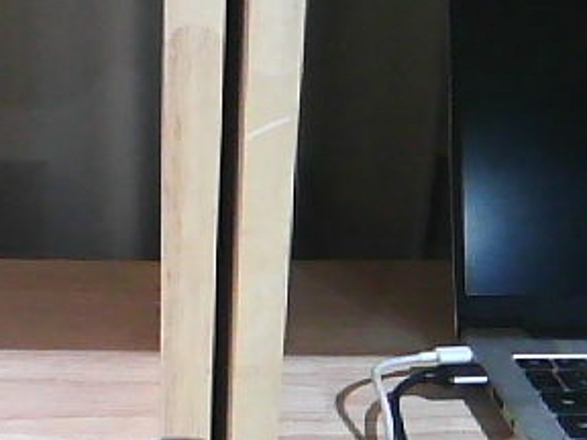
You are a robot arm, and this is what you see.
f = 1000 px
Query: Can you tell how far the point at (467, 253) is from the camera?
1. 0.565 metres
2. 0.968 metres
Result: 1
Query: Can you tell how far the point at (9, 151) is from the camera?
1. 1.046 metres
2. 0.700 metres
Result: 2
Query: Can you tell how far the point at (374, 200) is from the camera?
1. 3.237 metres
2. 1.550 metres
3. 6.760 metres
4. 0.742 metres
Result: 4
Query: Can you tell how far the point at (164, 365) is from the camera?
1. 0.348 metres
2. 0.652 metres
3. 1.220 metres
Result: 1
Query: Can you tell how far the point at (471, 21) is from the camera?
1. 1.222 metres
2. 0.580 metres
Result: 2
Query: Can you tell how far the point at (131, 106) is from the camera?
1. 1.117 metres
2. 0.700 metres
Result: 2
Query: Estimate the distance from the camera to the point at (194, 135).
1. 0.320 metres
2. 0.162 metres
3. 0.082 metres
Result: 1
